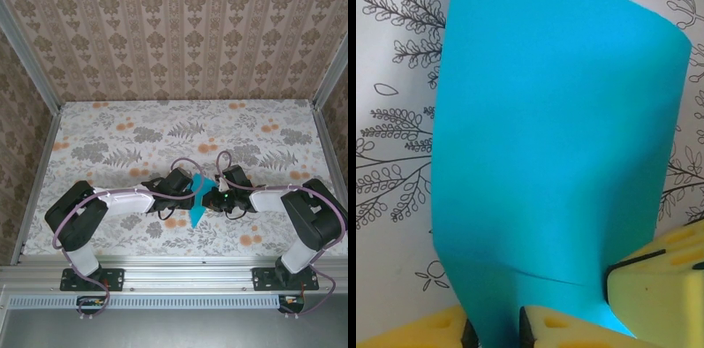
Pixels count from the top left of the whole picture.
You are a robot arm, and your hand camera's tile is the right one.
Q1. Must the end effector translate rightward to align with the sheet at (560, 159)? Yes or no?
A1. yes

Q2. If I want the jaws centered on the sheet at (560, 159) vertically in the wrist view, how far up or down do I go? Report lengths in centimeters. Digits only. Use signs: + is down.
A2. -3.1

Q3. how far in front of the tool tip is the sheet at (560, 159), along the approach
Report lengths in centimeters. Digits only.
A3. 4.2

